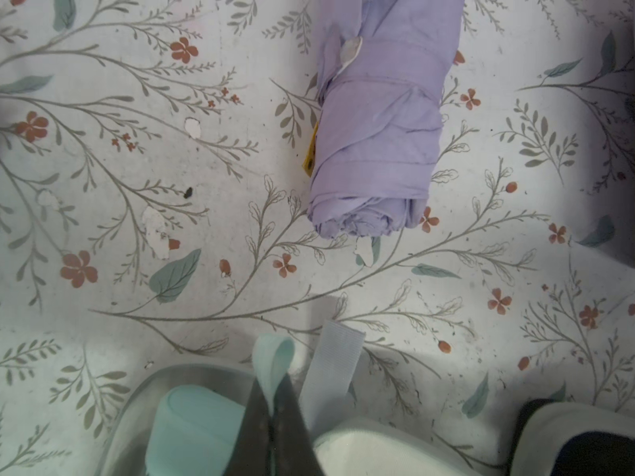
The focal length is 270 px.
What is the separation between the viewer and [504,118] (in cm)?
17.4

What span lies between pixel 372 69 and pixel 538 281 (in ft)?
0.484

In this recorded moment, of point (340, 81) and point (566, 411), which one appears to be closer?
point (340, 81)

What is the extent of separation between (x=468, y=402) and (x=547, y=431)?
0.142ft

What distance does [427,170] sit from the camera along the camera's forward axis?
0.122m

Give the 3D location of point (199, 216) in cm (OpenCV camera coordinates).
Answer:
(-6.3, -1.1, 13.4)

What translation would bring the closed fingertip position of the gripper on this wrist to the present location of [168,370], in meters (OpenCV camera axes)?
(-0.062, 0.014, 0.032)

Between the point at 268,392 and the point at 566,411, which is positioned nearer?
the point at 268,392

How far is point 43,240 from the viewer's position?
11.6 cm

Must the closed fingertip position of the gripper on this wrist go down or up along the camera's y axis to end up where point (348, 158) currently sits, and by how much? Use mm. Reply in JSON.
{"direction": "up", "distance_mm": 80}

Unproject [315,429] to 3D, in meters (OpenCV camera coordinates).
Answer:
(-0.002, 0.091, 0.137)

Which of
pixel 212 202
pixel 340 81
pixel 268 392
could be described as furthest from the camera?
pixel 212 202

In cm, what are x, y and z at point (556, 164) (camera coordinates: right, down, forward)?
(13.7, -4.0, 17.9)

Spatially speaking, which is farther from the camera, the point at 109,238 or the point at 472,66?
the point at 472,66

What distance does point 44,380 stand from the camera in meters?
0.114

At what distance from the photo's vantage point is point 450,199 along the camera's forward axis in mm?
164

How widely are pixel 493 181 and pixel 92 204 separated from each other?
0.728 feet

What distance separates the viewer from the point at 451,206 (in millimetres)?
164

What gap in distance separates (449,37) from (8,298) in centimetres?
24.0

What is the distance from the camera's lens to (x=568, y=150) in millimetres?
181

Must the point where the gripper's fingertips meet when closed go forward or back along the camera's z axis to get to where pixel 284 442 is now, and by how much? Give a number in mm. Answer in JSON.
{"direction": "back", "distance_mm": 31}

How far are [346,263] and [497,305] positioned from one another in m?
0.089

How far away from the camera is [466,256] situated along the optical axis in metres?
0.164

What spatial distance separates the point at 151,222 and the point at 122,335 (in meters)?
0.056

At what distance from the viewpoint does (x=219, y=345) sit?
133mm

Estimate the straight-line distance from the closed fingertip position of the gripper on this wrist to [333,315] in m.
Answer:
0.057

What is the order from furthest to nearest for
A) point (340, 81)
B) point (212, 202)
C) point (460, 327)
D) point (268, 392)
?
point (460, 327) > point (212, 202) > point (340, 81) > point (268, 392)
